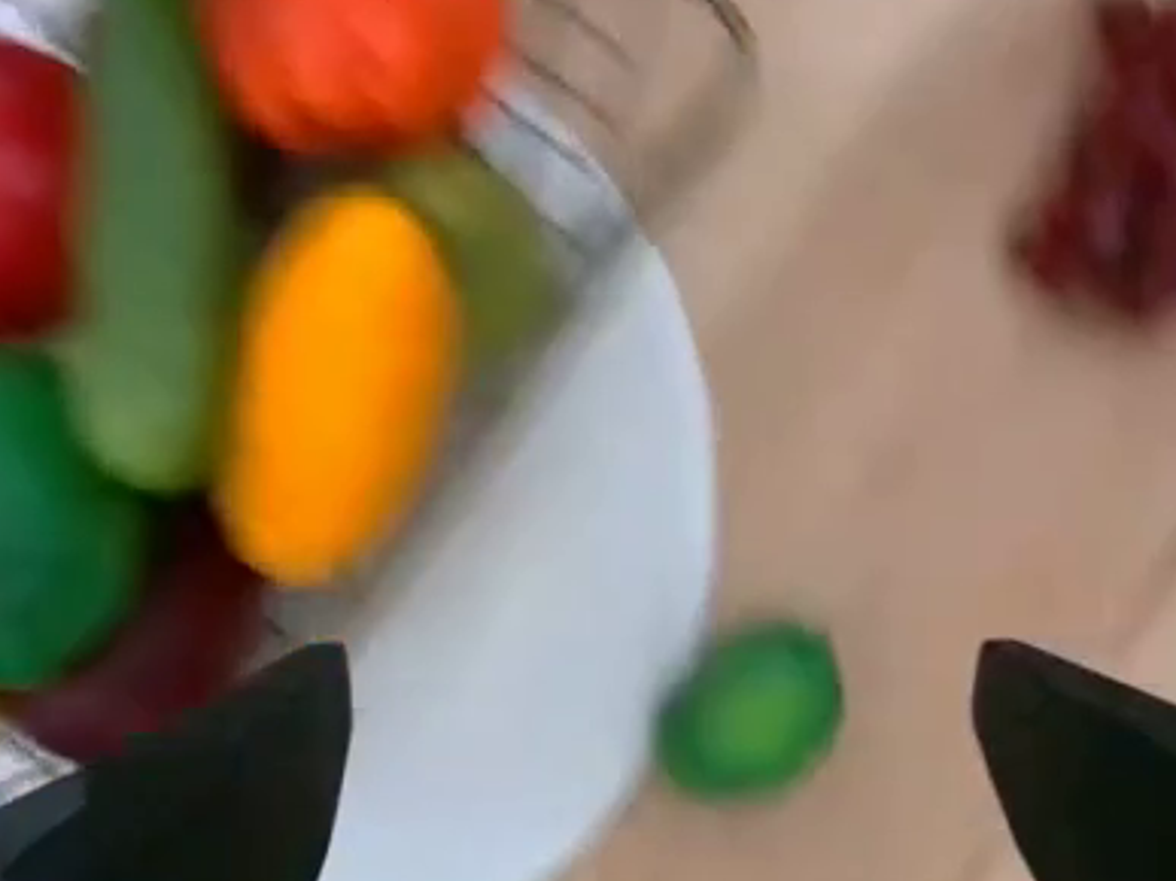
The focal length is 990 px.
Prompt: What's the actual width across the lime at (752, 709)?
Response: 5.6cm

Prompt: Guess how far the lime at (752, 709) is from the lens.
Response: 29.6cm

